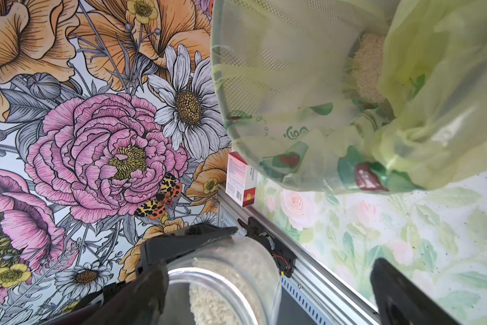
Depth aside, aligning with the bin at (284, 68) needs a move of 1.6 cm to the right and 5.5 cm up.
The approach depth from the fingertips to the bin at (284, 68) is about 22.5 cm.
